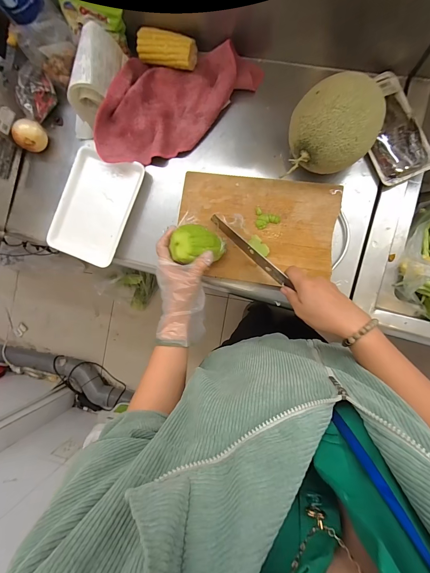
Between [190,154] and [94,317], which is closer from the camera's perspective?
[190,154]

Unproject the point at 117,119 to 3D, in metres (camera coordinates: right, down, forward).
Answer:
(-0.193, -0.330, 0.539)

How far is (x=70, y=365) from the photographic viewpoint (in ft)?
4.474

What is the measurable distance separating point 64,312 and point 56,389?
404 mm

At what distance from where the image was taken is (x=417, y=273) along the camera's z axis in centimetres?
42.0

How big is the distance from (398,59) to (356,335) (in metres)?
0.512

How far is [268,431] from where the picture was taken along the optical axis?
0.223m

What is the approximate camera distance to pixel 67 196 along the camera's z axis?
56.8cm

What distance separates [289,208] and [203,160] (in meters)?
0.203

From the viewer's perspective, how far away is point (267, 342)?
0.478 meters

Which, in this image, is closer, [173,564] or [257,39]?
[173,564]

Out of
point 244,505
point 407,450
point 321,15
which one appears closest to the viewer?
point 244,505

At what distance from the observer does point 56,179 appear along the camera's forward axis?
0.633 metres

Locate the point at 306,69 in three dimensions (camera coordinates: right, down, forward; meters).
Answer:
(0.170, -0.403, 0.508)

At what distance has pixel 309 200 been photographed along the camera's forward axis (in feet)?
1.659

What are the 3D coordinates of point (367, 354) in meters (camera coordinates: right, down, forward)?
(0.189, 0.084, 0.340)

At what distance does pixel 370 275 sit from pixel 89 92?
24.57 inches

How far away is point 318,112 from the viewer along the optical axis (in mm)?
405

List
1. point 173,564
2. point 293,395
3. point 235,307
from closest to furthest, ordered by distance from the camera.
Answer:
point 173,564, point 293,395, point 235,307

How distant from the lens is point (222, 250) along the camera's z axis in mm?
481

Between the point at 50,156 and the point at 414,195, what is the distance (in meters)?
0.765

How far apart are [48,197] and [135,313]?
92.0 cm

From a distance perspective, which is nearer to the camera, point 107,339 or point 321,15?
point 321,15
